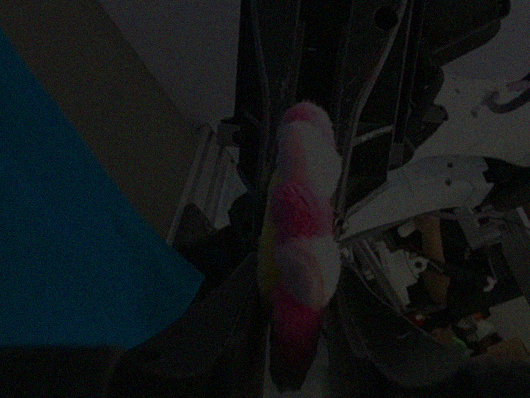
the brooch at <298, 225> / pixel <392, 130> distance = 11.0 cm
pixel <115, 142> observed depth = 53.3 cm
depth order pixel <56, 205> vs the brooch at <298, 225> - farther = Pixel <56, 205>
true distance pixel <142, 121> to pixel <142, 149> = 4.6 cm
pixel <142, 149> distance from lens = 58.1 cm
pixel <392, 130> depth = 18.9 cm
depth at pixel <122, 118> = 56.8 cm
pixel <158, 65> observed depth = 70.9 cm
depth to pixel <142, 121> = 60.8 cm
